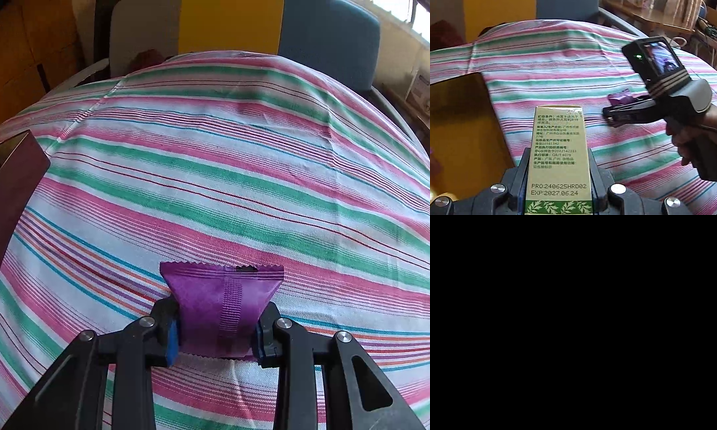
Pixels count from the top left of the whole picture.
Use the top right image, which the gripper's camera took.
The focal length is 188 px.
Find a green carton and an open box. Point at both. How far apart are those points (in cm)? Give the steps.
Green carton: pixel (558, 158), depth ≈ 9.1 cm
Open box: pixel (464, 122), depth ≈ 26.9 cm
Gap in the image plane ≈ 14.7 cm
Depth gap = 26.9 − 9.1 = 17.8 cm
Total distance = √(gap in the image plane² + depth gap²) = √(14.7² + 17.8²) = 23.1 cm
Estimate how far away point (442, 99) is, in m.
0.28
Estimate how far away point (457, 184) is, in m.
0.19
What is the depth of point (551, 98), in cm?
33.7
